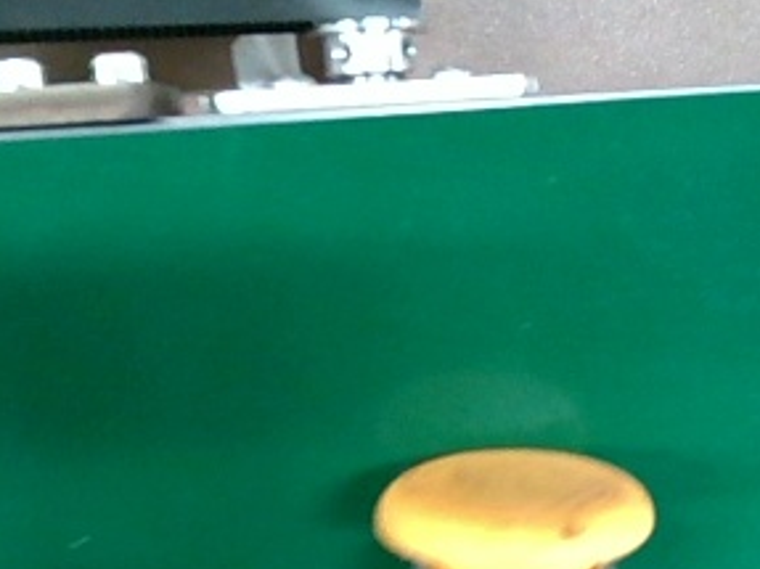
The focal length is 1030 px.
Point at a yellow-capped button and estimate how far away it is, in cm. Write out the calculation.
Position in the image: (515, 527)
Edge pixels: (374, 524), (655, 524)
Apparent span = 655 - 374 = 281 px
Actual span ≈ 4.1 cm
Depth = focal length × actual span / apparent span = 1030 × 4.1 / 281 = 15.0 cm
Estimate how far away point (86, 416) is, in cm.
15.6
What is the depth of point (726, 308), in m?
0.159
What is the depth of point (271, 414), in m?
0.157
